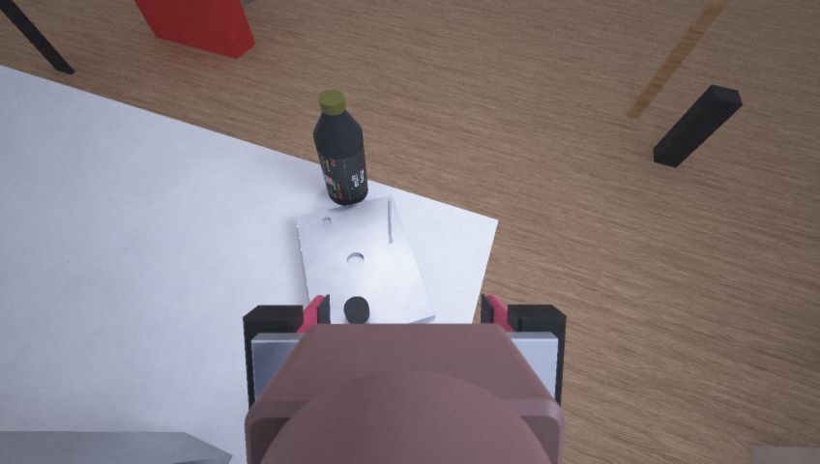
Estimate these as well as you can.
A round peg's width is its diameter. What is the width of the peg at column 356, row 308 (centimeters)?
3
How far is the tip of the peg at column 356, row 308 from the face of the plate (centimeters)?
2
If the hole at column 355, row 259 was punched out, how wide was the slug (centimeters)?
2
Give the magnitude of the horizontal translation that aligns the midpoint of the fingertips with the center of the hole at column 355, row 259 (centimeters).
16
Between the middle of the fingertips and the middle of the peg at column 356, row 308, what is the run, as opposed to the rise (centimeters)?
9
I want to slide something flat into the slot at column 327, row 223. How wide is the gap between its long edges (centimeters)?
1
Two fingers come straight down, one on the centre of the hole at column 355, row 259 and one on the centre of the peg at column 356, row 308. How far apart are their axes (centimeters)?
7
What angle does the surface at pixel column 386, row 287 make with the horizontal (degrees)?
0
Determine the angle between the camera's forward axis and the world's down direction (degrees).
32
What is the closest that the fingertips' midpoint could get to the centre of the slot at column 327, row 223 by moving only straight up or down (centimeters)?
23
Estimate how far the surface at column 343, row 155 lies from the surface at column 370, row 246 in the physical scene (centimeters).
12
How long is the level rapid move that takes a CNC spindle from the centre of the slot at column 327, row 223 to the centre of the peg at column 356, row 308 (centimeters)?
14
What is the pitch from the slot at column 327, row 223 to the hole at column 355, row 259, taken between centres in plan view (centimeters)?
7
